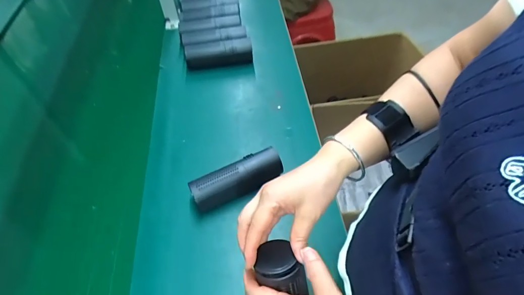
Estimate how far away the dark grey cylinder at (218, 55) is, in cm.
82.0
